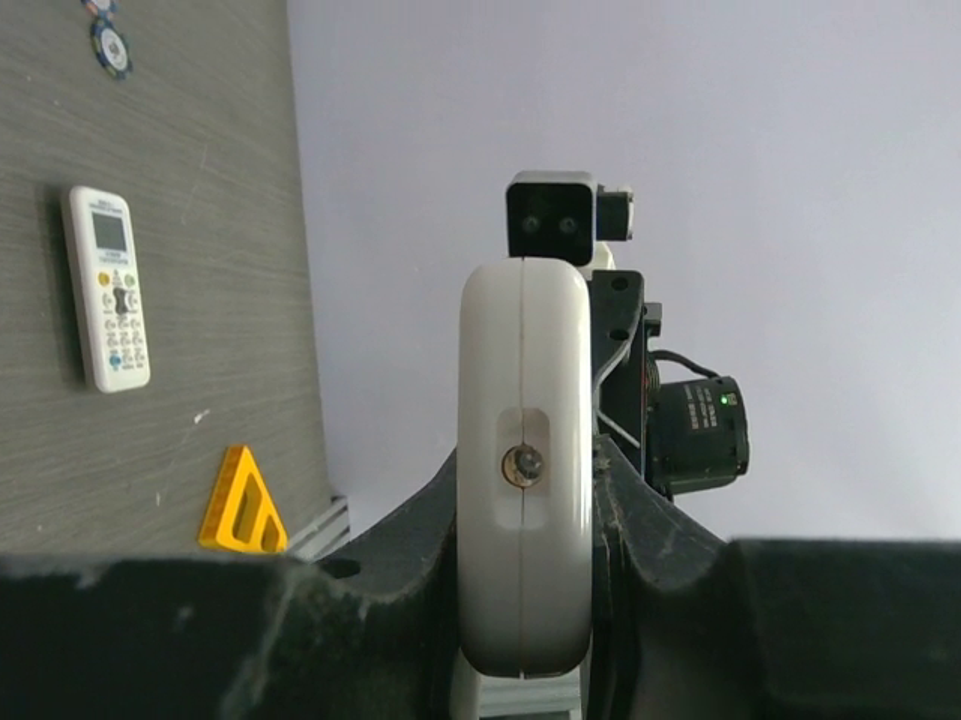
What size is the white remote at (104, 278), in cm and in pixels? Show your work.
True size ≈ 13.1 cm
Edges: (92, 189), (121, 391)
Size in pixels = √((121 − 92)² + (391 − 189)²) = 204 px
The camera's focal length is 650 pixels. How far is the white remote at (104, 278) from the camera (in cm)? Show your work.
Depth = focal length × true size ÷ size in pixels = 650 × 13.1 ÷ 204 = 41.7 cm
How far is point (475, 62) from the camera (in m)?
0.867
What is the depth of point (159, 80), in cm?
53.3
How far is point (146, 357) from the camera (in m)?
0.450
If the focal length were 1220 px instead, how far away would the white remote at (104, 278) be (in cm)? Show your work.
Depth = focal length × true size ÷ size in pixels = 1220 × 13.1 ÷ 204 = 78.3 cm
